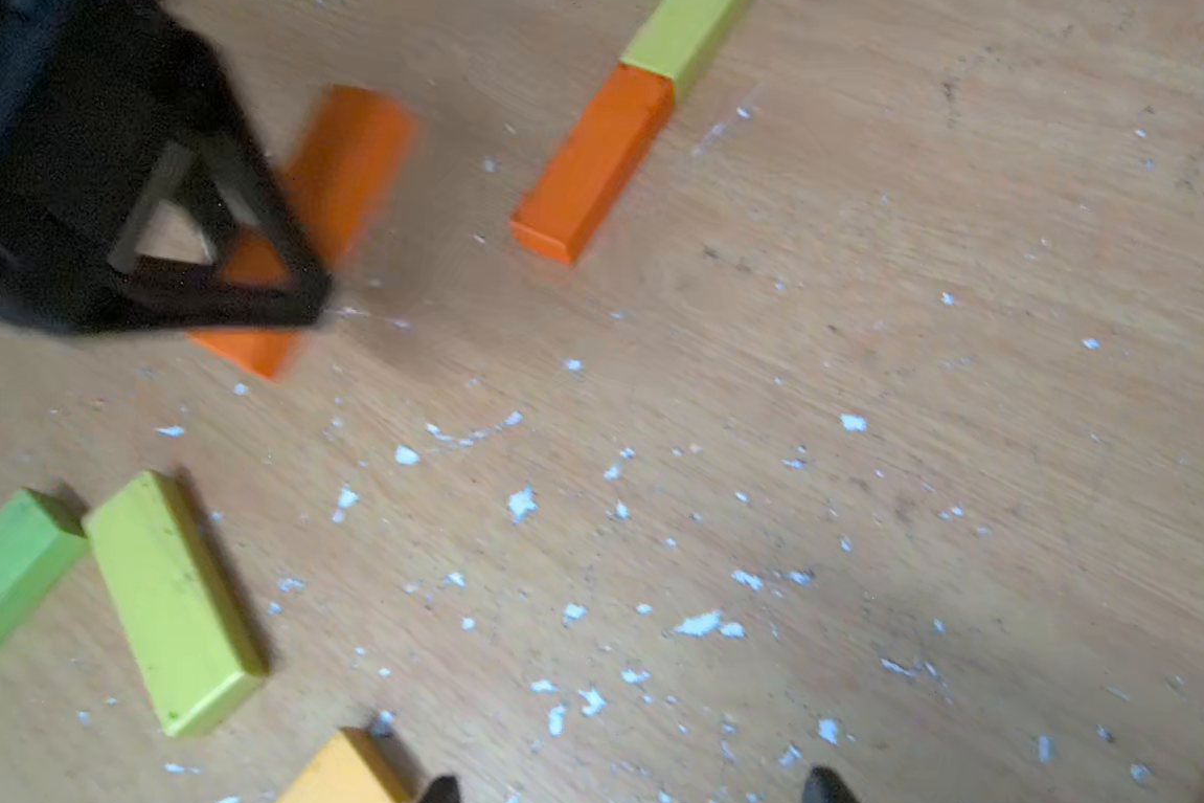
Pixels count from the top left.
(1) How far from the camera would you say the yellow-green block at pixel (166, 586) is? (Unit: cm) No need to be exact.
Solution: 24 cm
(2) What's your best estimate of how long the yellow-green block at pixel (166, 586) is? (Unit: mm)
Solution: 88 mm
